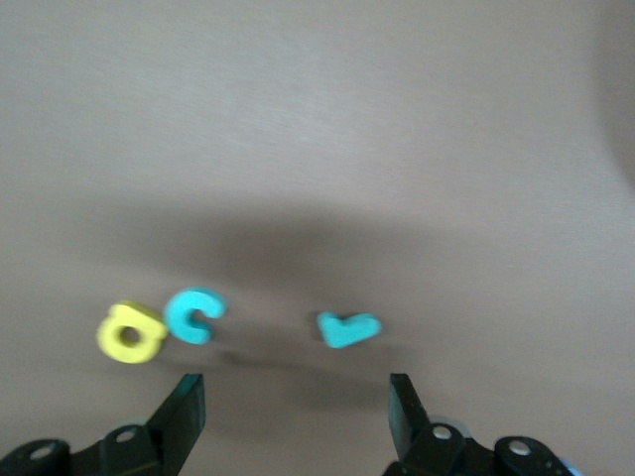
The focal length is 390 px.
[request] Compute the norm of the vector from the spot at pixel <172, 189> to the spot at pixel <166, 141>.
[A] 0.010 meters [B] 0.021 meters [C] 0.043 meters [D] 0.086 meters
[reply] B
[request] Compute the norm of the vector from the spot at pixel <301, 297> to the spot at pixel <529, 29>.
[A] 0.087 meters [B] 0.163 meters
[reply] B
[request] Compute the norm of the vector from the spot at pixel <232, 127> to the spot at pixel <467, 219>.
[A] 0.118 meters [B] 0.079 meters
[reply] A
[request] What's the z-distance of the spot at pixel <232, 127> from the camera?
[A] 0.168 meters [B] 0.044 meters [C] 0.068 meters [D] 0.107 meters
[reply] A
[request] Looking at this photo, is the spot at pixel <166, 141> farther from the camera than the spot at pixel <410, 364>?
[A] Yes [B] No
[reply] B
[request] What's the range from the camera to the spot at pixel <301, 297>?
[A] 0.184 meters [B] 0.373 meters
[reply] A
